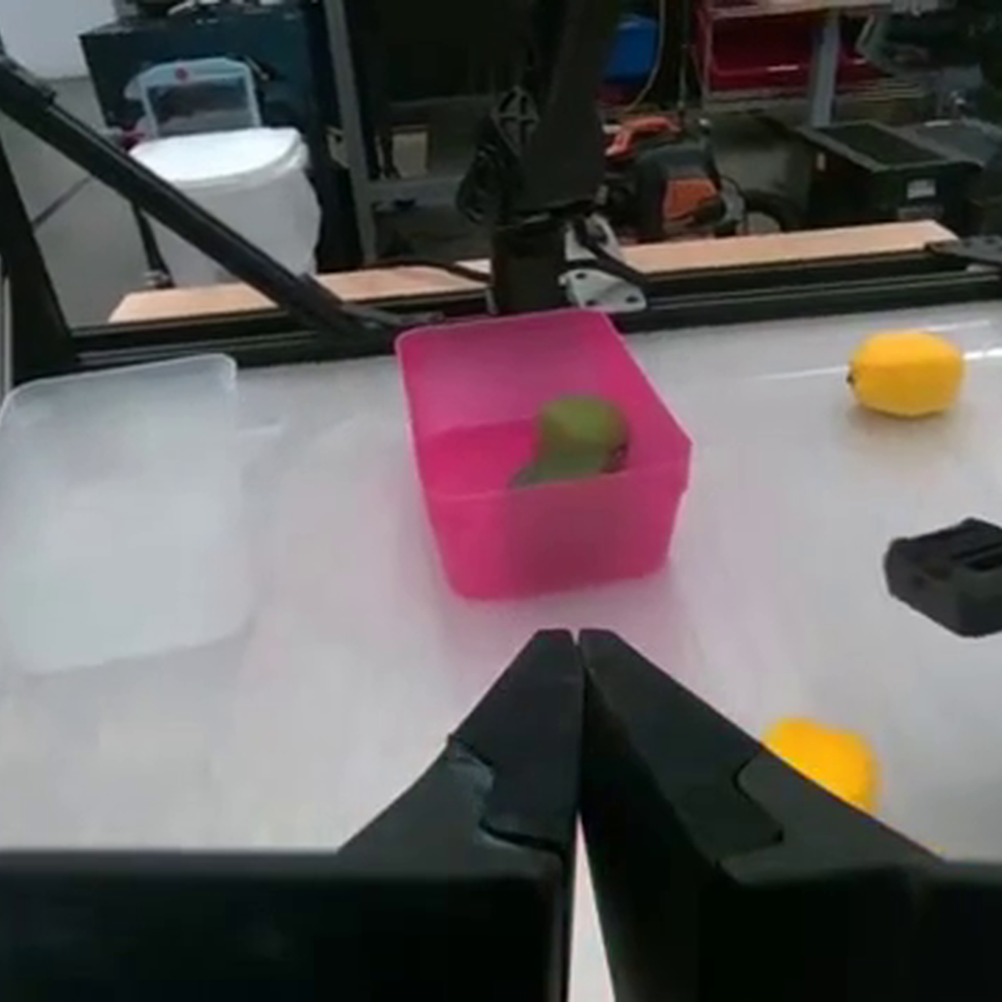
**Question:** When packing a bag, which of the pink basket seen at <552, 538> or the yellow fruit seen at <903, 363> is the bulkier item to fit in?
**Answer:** the pink basket

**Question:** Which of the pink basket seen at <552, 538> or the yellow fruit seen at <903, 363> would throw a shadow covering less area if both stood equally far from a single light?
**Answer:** the yellow fruit

